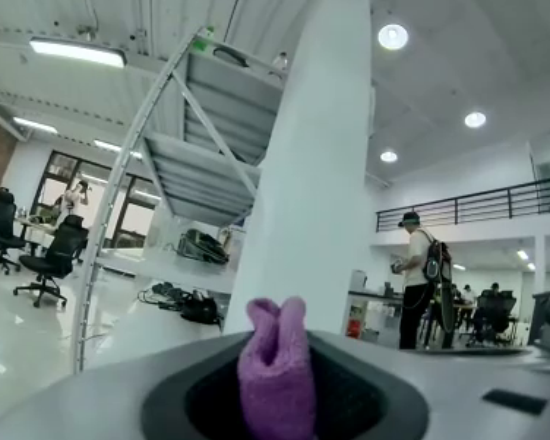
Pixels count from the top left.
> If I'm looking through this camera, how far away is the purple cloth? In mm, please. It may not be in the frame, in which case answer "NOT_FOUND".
69
